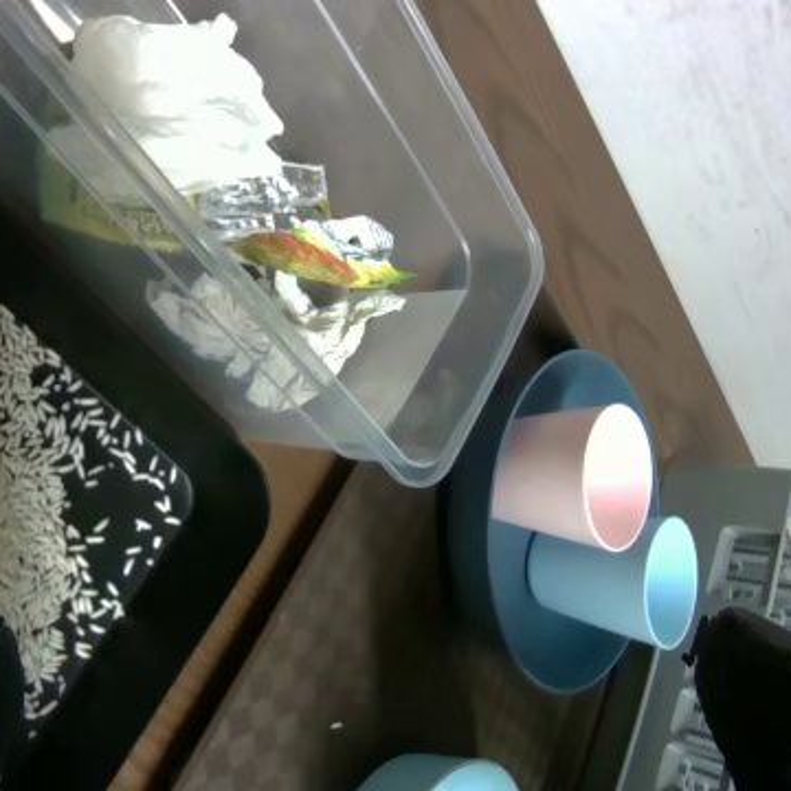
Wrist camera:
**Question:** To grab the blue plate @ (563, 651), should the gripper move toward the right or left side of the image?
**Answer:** right

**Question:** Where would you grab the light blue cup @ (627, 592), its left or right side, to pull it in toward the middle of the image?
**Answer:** left

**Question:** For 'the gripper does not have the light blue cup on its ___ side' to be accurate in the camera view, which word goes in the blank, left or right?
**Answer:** left

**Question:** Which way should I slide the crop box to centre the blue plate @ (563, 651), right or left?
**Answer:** right

